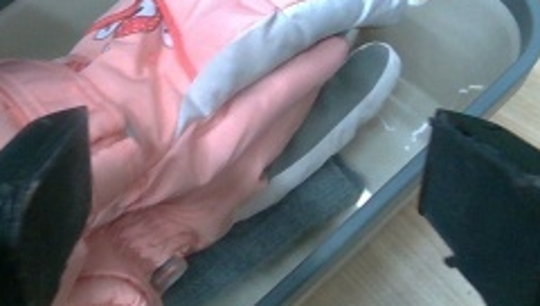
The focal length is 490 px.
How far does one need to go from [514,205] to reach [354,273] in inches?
6.15

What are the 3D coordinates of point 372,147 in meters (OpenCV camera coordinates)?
(0.050, -0.003, 0.253)

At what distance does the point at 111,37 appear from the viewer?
0.15 metres

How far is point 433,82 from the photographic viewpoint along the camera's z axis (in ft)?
0.82

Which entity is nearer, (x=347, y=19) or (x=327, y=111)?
(x=347, y=19)

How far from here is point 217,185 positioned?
0.17 meters

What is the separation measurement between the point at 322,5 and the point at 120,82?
0.243 feet

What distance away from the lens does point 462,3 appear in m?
0.21

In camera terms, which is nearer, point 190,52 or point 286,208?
point 190,52

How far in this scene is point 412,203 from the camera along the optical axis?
0.24 meters

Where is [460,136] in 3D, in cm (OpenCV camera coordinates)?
(3.3, -0.3, 9.0)

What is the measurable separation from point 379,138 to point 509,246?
0.18 meters

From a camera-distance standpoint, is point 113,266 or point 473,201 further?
point 113,266

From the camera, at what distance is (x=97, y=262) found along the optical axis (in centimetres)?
15.0

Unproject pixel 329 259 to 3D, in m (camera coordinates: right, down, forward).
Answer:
(0.017, 0.030, 0.146)

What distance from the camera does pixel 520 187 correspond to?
77 millimetres

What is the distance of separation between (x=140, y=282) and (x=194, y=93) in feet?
0.20

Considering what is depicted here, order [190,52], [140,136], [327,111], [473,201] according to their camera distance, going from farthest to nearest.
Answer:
[327,111], [190,52], [140,136], [473,201]

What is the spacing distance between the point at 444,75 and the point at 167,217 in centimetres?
15.1

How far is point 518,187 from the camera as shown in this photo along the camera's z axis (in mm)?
78

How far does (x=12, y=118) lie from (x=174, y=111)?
1.77 inches

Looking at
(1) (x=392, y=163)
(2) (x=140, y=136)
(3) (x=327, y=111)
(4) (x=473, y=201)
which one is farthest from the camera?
(1) (x=392, y=163)

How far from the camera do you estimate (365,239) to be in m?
0.16
